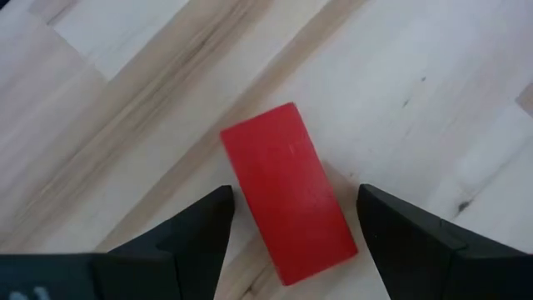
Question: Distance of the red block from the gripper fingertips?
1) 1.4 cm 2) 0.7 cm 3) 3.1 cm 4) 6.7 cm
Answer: 3)

